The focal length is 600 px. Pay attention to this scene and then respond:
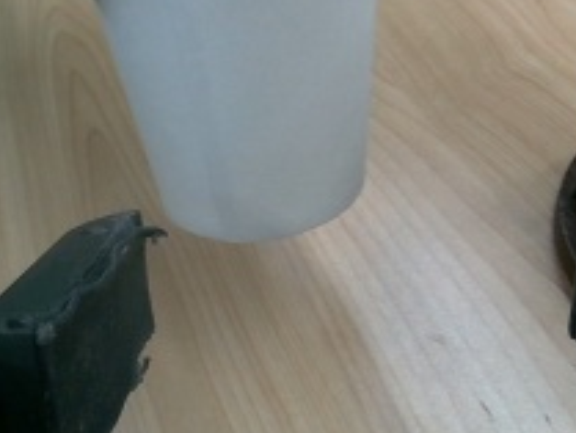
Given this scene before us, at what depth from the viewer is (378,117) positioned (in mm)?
256

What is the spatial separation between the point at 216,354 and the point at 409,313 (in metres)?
0.066

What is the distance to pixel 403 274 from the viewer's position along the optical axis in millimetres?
207

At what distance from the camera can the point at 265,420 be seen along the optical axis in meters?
0.184

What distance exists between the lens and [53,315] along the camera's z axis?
0.224 feet

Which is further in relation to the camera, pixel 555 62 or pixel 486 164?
pixel 555 62

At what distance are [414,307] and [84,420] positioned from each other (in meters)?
0.141

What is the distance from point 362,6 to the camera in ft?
0.392

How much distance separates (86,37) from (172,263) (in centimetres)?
16.5

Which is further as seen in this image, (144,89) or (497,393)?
(497,393)

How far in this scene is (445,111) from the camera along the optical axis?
25.1 centimetres

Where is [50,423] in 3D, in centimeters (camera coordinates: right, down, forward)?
(-2.6, 2.3, 6.8)

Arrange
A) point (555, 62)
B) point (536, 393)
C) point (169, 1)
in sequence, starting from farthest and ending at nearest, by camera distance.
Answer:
point (555, 62) → point (536, 393) → point (169, 1)

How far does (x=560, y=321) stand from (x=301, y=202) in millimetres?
104

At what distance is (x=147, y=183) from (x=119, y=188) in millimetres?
12

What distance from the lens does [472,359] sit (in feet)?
0.606

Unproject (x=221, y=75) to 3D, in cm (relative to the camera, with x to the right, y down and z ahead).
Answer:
(-1.3, -2.7, 11.7)

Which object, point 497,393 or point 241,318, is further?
point 241,318

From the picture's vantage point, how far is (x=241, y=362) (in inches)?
7.77

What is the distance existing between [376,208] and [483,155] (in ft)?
0.160

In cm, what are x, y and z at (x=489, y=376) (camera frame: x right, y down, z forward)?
(6.2, 4.9, 18.1)

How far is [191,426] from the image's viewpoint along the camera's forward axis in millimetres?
187

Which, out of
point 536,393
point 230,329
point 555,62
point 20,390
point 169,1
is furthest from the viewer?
point 555,62
